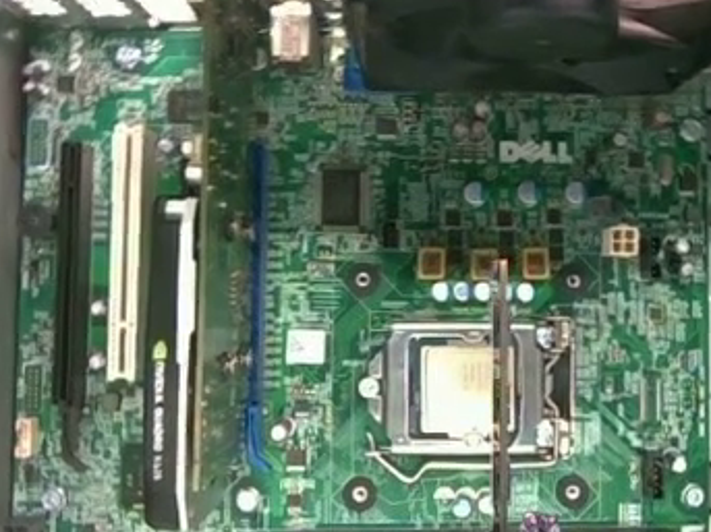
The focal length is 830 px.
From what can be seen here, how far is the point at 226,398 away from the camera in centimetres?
25.0

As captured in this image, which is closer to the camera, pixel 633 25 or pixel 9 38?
pixel 633 25

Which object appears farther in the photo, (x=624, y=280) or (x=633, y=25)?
(x=624, y=280)

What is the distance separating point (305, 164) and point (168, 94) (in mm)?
54

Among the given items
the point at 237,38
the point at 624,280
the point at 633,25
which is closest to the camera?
the point at 633,25

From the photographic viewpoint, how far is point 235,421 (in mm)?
264

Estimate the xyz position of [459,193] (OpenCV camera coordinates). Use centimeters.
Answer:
(3.7, -2.6, 29.3)

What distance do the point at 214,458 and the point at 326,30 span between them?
0.480 ft

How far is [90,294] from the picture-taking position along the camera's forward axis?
294 millimetres

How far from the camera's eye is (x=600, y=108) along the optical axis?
0.29 m

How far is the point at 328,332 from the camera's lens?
29.5 centimetres

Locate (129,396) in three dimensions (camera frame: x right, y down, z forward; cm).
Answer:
(-7.8, 4.5, 29.8)

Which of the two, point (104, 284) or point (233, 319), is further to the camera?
point (104, 284)

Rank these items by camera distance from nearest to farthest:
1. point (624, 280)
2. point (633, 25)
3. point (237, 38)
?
point (633, 25), point (237, 38), point (624, 280)

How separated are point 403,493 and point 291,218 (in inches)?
4.13

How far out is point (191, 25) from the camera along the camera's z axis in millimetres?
301

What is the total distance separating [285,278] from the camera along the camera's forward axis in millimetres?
296

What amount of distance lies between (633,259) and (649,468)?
7.5 centimetres

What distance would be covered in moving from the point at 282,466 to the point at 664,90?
0.18 metres

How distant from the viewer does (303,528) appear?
292 millimetres

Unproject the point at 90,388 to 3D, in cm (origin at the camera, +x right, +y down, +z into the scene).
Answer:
(-9.1, 4.2, 29.8)

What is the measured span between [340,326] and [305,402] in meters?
0.03

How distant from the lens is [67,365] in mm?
292
